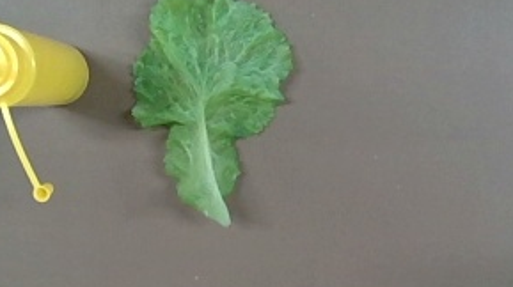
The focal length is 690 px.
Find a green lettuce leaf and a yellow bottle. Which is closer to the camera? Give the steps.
Green lettuce leaf: at (217, 61), depth ≈ 50.8 cm
Yellow bottle: at (7, 68), depth ≈ 37.8 cm
Compare the depths: 37.8 < 50.8
Closer to the camera: yellow bottle
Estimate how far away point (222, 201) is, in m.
0.508
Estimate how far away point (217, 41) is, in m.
0.508
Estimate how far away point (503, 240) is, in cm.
54.8
